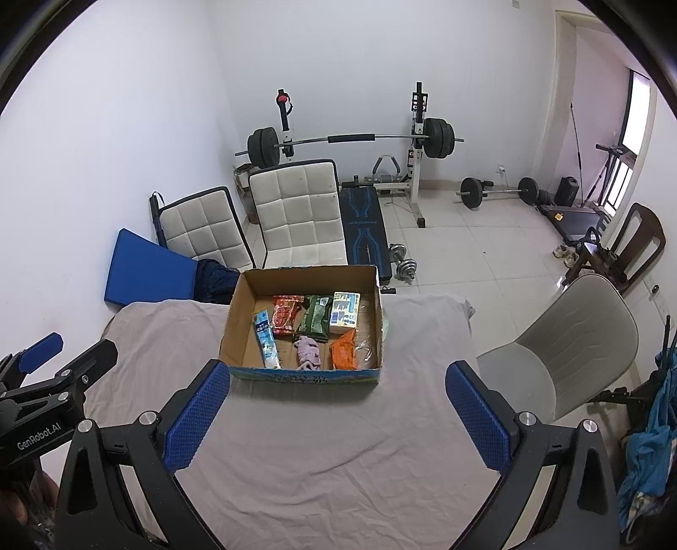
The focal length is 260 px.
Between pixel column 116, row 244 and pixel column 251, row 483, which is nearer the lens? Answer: Pixel column 251, row 483.
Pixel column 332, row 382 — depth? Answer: 529 mm.
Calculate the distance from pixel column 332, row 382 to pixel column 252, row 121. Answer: 2027 mm.
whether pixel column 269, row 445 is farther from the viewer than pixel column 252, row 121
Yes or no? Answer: No.
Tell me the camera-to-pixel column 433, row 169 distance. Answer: 2089 mm.
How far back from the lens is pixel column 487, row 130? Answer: 1712 mm.
